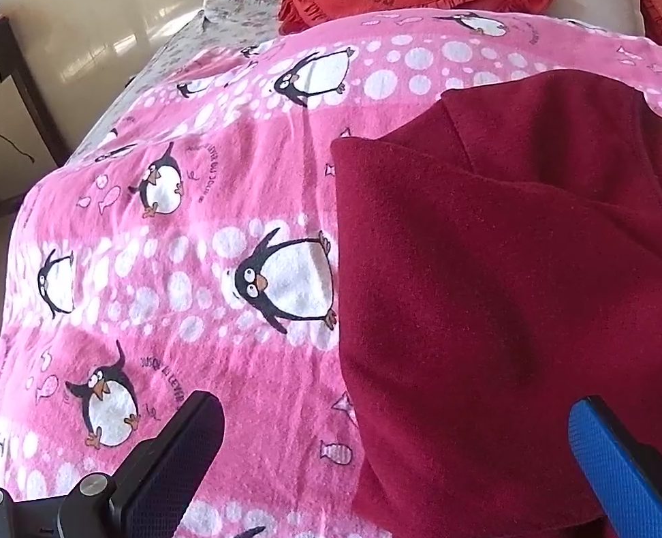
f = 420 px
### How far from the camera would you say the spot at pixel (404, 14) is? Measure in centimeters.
The spot at pixel (404, 14) sits about 26.9 cm away.

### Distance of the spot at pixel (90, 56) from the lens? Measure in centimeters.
It's about 112.1 cm away.

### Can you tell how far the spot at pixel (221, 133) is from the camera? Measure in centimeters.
24.6 cm from the camera.

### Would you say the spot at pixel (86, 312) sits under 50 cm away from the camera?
yes

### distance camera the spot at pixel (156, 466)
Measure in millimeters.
Close to 78 mm.

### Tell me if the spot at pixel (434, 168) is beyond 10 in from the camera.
no

